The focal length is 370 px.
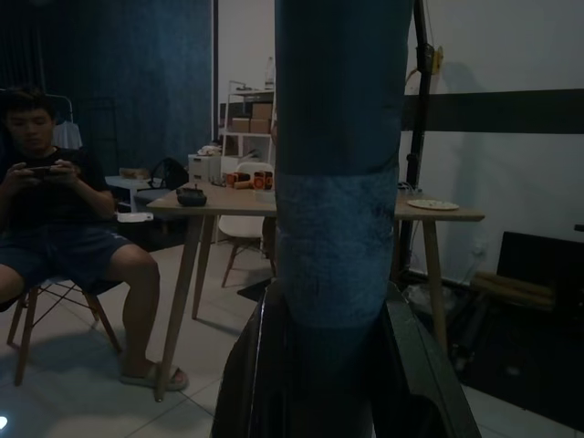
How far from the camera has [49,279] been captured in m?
1.265

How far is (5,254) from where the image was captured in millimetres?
1154

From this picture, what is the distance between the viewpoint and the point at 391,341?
0.238 feet

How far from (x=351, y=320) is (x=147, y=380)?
141.6 centimetres

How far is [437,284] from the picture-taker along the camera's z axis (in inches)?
49.51

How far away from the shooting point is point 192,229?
1.234 metres

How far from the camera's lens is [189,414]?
1.166 metres

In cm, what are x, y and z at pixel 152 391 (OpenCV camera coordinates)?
(-48.7, 59.2, 126.0)

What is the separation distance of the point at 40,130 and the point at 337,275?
1.642 meters

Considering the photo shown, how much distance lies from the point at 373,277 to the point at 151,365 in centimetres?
141.9

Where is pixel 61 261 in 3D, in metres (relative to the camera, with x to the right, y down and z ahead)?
(-0.798, 0.148, 1.254)

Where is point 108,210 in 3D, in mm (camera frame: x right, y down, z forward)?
(-784, -32, 1541)

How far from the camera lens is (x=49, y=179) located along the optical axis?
128.8 centimetres

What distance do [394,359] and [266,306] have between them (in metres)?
0.028

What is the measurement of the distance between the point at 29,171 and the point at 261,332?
1490 millimetres

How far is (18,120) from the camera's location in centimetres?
131.1

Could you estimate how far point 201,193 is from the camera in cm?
115.2
